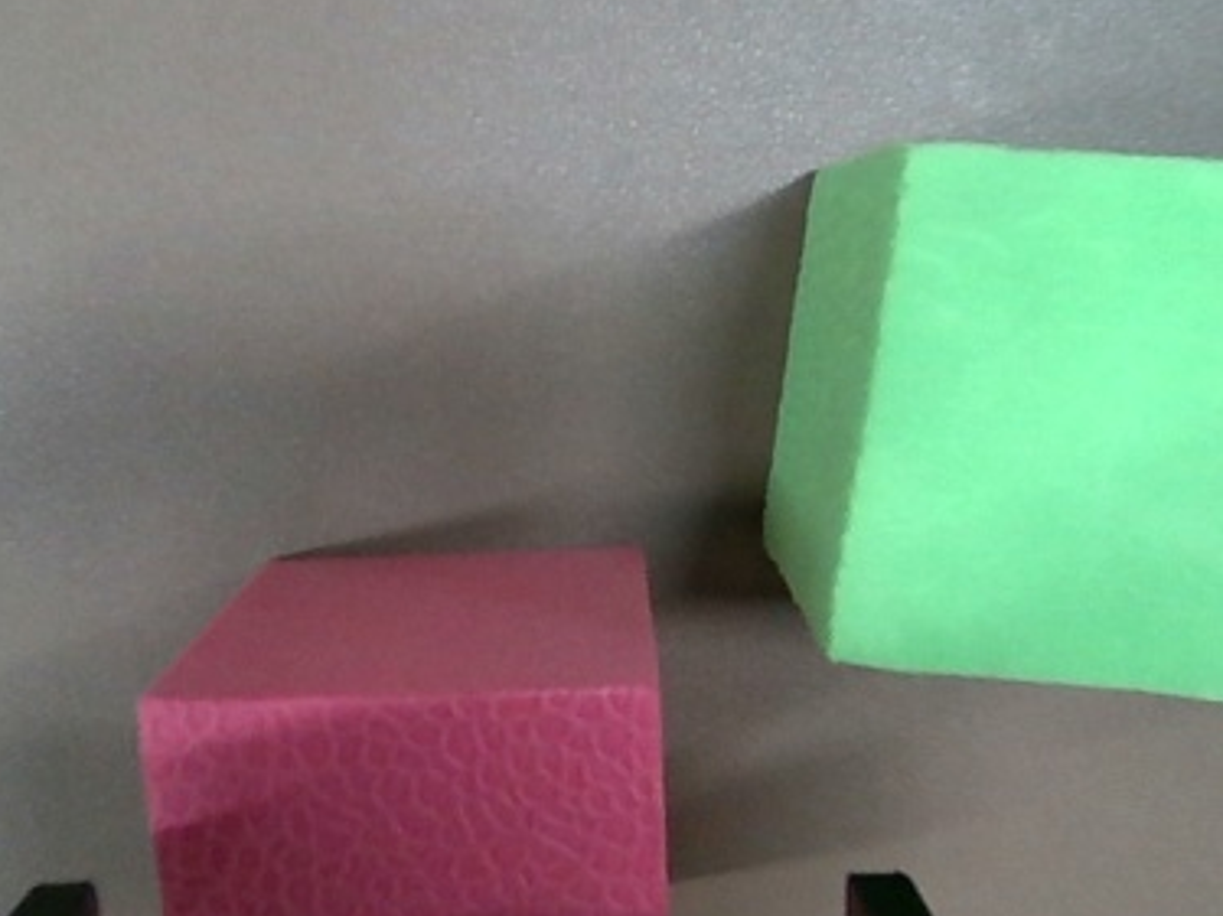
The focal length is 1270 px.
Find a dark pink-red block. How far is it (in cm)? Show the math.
Pixel: (415, 862)
Edge pixels: (158, 862), (667, 842)
Apparent size = √((667 - 158)² + (862 - 842)²) = 509 px
Physical size ≈ 5.7 cm
Depth = focal length · physical size / apparent size = 1270 · 5.7 / 509 = 14.2 cm
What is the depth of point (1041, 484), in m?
0.14
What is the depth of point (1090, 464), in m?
0.14
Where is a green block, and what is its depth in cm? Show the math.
Pixel: (1110, 422)
Edge pixels: (1082, 686), (1131, 157)
Apparent size = √((1131 - 1082)² + (686 - 157)²) = 531 px
Physical size ≈ 5.8 cm
Depth = focal length · physical size / apparent size = 1270 · 5.8 / 531 = 13.9 cm
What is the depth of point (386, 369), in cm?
19.6
